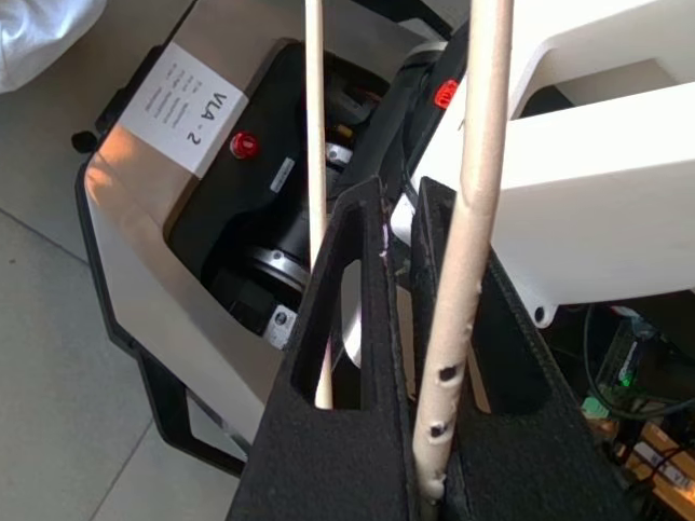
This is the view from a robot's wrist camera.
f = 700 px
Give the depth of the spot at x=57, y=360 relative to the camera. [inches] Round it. Somewhere near 34 inches.
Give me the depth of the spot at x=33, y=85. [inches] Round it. The depth is 33 inches.
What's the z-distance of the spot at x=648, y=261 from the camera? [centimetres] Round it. Roughly 35 centimetres.
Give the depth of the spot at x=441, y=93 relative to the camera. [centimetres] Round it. Maybe 46 centimetres.
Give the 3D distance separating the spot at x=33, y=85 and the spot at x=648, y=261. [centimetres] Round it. Around 75 centimetres.
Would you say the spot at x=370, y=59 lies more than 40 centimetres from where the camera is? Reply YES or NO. YES
